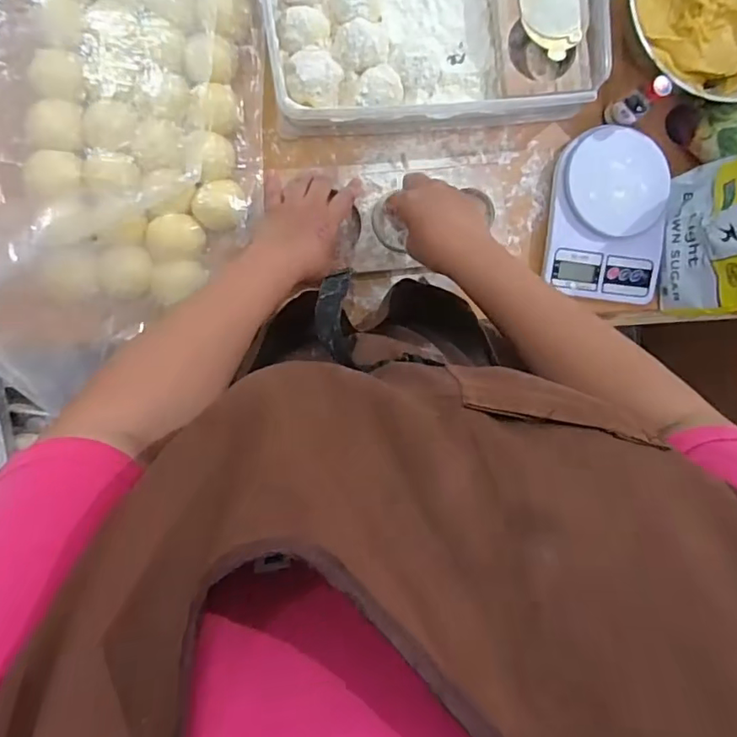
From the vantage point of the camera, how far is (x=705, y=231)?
55.1cm

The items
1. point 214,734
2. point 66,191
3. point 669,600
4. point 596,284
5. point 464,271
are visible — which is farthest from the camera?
point 596,284

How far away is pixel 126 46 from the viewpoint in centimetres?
50.3

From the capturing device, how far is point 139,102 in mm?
513

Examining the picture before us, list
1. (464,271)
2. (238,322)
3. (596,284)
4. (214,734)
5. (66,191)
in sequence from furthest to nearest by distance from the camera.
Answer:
(596,284) > (66,191) > (464,271) > (238,322) > (214,734)

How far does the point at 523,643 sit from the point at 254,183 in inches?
19.40

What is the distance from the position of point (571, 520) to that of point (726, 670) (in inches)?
2.30

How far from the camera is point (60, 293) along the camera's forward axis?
519 millimetres

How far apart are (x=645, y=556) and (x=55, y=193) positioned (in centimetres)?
57.2

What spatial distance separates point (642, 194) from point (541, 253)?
132 mm

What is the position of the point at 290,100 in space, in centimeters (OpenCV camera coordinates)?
(-7.9, -27.7, 52.4)

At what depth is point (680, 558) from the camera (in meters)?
0.193

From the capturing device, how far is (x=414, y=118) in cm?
56.0

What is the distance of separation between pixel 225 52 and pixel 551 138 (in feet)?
1.244

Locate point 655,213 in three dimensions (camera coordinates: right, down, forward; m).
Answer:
(0.338, -0.183, 0.603)

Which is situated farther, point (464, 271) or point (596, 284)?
point (596, 284)

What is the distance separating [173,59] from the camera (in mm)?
510

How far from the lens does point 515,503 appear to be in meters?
0.209

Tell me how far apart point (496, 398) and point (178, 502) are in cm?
14.0

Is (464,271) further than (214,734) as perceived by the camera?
Yes

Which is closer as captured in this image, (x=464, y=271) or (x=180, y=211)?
(x=464, y=271)

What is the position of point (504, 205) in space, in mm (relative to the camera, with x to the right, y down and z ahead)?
(157, -189, 592)

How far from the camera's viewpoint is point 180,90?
1.688ft
